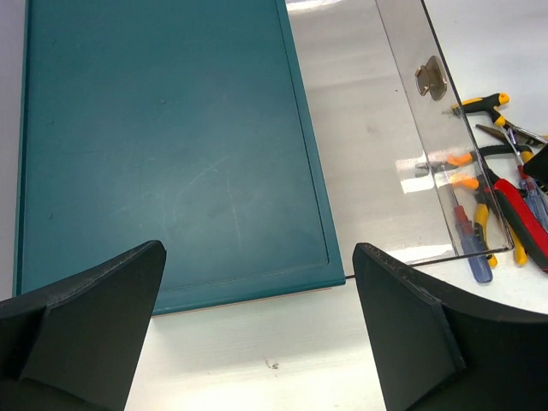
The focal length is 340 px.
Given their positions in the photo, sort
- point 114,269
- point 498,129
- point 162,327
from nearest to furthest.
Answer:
point 114,269 < point 162,327 < point 498,129

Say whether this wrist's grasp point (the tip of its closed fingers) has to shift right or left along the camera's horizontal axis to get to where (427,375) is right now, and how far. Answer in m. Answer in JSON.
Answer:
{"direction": "right", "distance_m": 0.044}

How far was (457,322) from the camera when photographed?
0.224 feet

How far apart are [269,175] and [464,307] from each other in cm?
18.4

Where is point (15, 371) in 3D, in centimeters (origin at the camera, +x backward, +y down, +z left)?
(-6.4, 3.1, 4.9)

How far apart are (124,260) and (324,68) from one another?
502mm

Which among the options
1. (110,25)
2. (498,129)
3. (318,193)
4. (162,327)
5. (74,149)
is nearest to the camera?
(318,193)

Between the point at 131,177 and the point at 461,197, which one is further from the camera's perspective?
the point at 461,197

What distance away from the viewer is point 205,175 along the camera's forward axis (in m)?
0.25

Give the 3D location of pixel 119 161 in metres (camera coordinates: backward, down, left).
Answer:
(-0.258, -0.038, 0.117)

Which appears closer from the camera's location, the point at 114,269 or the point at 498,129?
the point at 114,269

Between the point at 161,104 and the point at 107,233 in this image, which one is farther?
the point at 161,104

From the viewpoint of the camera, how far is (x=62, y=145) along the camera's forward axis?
0.869 feet

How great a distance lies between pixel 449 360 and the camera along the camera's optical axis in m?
0.07

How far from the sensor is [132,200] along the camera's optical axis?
9.81 inches

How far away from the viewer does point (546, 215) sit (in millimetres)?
440

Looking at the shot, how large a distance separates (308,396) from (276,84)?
36.3cm

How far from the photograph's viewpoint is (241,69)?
0.895 feet

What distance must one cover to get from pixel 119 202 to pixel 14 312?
193 millimetres

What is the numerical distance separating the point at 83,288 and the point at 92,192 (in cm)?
18.7

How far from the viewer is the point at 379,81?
518 millimetres

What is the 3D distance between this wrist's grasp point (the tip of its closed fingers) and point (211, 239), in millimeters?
95

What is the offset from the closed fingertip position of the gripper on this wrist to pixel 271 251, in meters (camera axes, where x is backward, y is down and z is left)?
(-0.082, 0.011, -0.006)

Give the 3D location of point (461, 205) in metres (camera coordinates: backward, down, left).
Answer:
(-0.455, -0.007, -0.262)

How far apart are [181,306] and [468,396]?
0.618ft

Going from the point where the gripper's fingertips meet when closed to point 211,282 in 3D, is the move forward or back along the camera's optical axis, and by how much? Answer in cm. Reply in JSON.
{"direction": "forward", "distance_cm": 7.9}

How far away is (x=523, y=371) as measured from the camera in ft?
0.18
